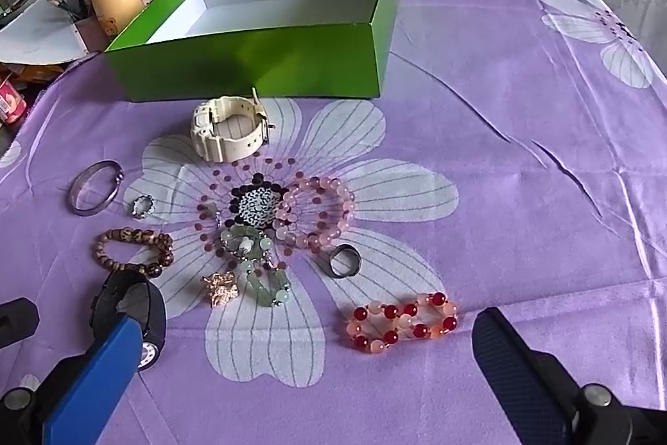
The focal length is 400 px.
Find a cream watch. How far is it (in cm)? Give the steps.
Location: (213, 149)
Edges: (192, 140), (266, 115)
Span in the image = √((266 - 192)² + (140 - 115)²) = 78 px
Real span ≈ 6.3 cm
Depth = focal length × real span / span in the image = 400 × 6.3 / 78 = 32.3 cm
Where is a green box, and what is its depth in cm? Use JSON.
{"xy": [284, 33], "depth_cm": 29.0}
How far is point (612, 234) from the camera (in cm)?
21.0
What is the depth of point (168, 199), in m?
0.31
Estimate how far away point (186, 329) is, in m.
0.24
